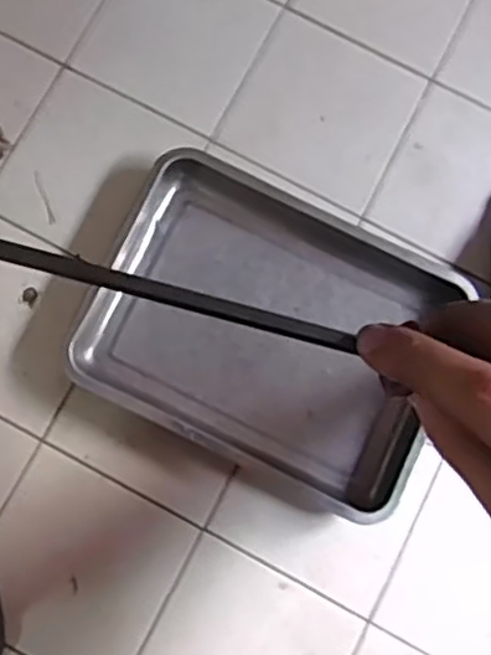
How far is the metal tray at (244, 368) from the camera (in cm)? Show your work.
Endpoints: (92, 293), (417, 454)
True size ≈ 39.8 cm
Apparent size = √((417 - 92)² + (454 - 293)²) = 363 px
Focal length ≈ 770 px
Distance = focal length · true size / apparent size = 770 · 39.8 / 363 = 84.4 cm
